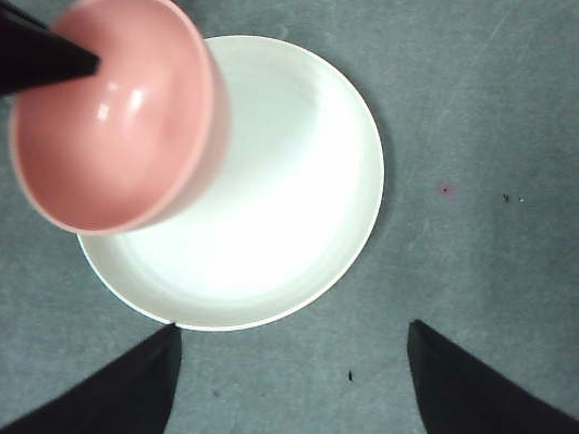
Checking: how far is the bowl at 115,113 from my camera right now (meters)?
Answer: Maybe 0.275m.
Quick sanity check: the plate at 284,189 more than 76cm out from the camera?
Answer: nope
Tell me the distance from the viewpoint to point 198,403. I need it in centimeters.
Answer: Around 29.7cm.
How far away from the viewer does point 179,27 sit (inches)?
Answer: I'd say 9.5in.
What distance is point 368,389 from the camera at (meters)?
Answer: The camera is 0.290m from point 368,389.
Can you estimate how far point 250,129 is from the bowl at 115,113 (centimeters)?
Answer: The distance is about 9.9cm.
